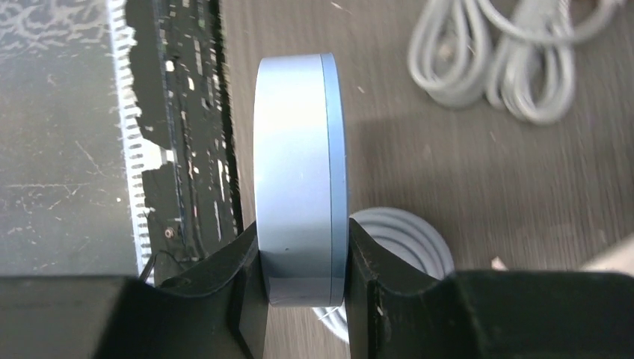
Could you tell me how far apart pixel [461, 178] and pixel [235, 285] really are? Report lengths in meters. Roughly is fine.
about 0.23 meters
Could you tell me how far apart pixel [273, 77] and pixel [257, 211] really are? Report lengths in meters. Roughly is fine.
about 0.05 meters
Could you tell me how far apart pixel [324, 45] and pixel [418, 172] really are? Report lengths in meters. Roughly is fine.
about 0.14 meters
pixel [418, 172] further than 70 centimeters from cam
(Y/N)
N
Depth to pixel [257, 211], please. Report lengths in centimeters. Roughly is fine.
about 10 centimeters
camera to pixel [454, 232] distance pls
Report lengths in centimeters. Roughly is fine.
about 26 centimeters
